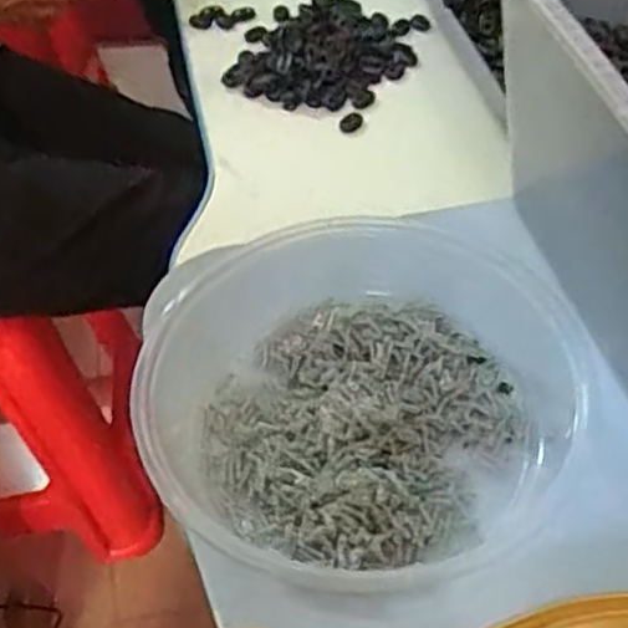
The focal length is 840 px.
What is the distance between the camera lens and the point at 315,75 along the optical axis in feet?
2.278

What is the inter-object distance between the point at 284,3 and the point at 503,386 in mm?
530

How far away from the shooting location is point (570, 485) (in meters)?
0.359

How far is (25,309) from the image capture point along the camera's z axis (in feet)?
2.718

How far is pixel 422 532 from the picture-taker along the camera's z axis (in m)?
0.341

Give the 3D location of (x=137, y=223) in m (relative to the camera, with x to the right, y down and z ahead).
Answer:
(-0.169, -0.085, 0.831)

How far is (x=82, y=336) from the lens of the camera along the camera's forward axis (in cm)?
135.0

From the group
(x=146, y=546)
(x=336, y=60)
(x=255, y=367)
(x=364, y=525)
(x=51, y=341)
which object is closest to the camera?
(x=364, y=525)

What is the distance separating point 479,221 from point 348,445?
0.187m

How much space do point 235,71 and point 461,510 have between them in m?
0.483

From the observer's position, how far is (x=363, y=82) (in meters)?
0.708

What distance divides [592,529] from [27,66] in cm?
78.8

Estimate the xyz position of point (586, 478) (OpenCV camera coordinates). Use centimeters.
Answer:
(12.1, 7.3, 36.0)

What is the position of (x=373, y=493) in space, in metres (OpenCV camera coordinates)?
(0.025, 0.074, 0.337)

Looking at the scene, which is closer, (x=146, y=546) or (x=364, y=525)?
(x=364, y=525)

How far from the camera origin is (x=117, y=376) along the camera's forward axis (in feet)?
4.402

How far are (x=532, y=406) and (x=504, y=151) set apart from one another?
1.076 ft

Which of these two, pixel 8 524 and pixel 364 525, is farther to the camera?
pixel 8 524

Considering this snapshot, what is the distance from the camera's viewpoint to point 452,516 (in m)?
0.346

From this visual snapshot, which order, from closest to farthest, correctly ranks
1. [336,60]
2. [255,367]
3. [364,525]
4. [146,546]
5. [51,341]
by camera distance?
[364,525] < [255,367] < [336,60] < [51,341] < [146,546]

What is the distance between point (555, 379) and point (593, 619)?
12.5cm

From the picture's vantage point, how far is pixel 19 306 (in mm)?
827

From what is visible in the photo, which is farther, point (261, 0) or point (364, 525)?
point (261, 0)
